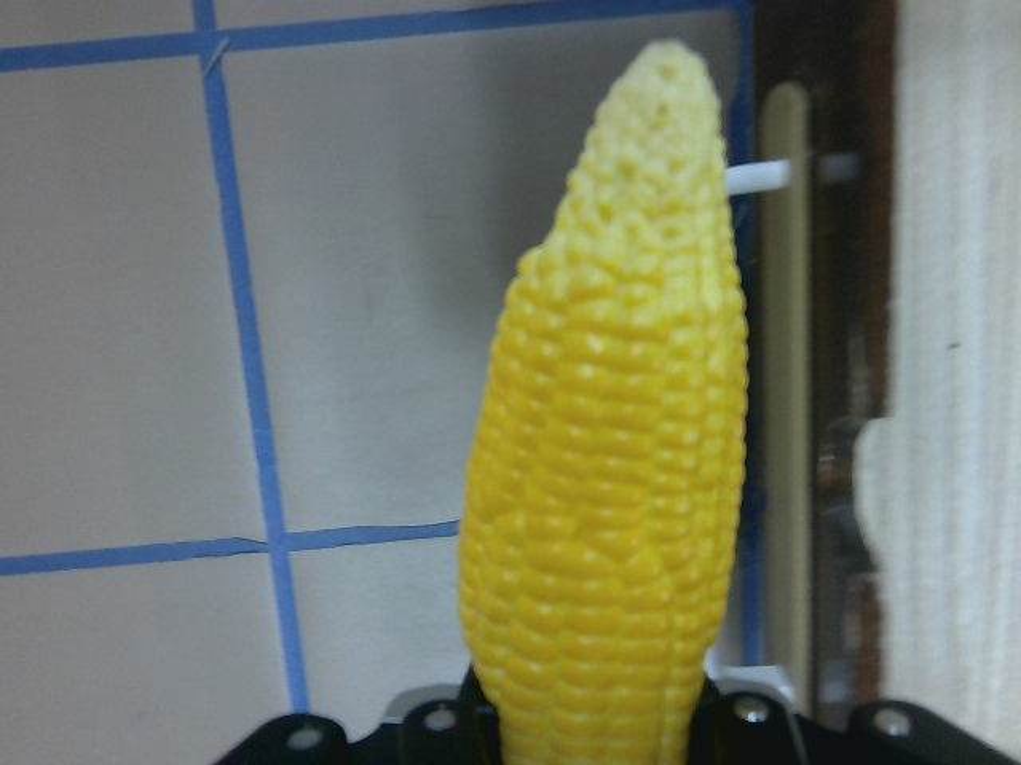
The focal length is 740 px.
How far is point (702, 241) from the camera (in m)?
0.106
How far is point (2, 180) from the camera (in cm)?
35.5
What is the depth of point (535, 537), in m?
0.110
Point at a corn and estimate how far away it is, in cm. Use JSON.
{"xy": [608, 461], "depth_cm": 10.6}
